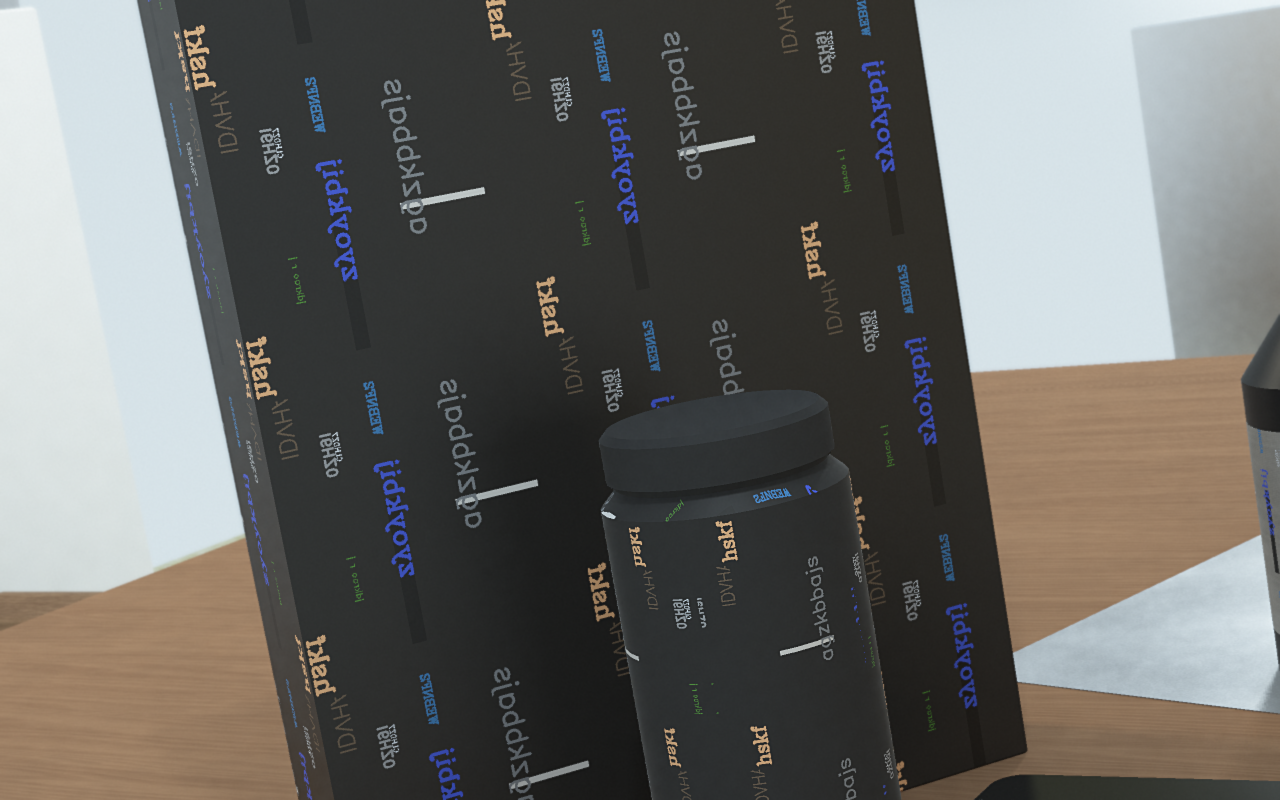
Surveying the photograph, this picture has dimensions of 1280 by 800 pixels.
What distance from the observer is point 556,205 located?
637mm

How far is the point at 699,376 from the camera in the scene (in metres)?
0.66

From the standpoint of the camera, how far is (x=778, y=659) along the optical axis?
557 mm

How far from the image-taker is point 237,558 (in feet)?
4.10

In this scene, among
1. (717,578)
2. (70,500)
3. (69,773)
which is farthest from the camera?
(70,500)

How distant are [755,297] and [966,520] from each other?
100 millimetres

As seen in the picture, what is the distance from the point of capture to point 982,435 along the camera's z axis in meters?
1.23

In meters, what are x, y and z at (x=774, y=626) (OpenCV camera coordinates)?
(0.033, 0.056, 0.556)

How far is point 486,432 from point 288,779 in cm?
24.0

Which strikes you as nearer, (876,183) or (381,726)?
(381,726)

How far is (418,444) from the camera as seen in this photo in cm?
62.7

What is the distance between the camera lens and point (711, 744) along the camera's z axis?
56.3 cm

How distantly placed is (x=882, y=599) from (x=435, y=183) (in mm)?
189

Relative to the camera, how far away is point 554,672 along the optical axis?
0.65 meters

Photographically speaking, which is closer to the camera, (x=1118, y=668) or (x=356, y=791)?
(x=356, y=791)

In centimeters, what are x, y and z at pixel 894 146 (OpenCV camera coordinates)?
(7.6, -7.6, 67.5)

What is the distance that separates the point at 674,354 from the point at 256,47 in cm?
14.8

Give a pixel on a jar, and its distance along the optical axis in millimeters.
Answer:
[745,602], 554 millimeters
